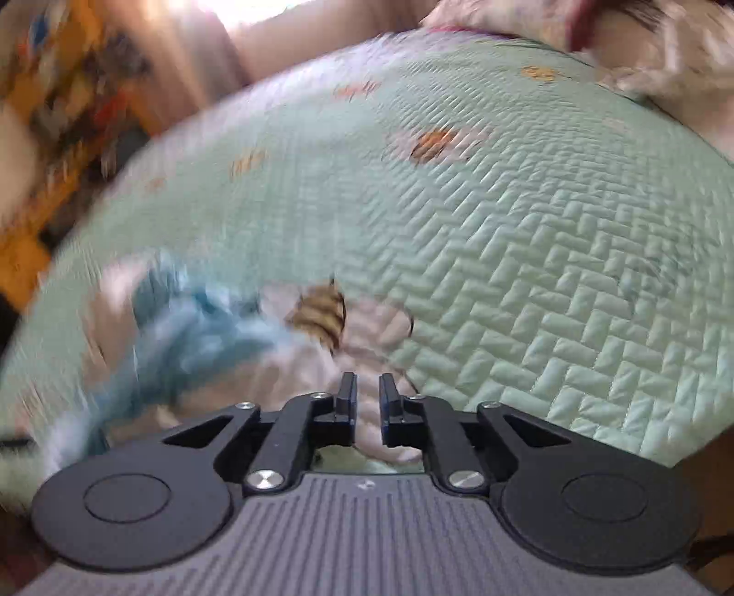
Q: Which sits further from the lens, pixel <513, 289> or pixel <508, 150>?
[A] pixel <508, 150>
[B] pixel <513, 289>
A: A
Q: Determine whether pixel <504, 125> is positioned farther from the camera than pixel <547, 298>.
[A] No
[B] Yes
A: B
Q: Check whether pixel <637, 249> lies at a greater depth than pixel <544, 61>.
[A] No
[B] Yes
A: A
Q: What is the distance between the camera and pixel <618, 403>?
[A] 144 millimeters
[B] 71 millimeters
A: A
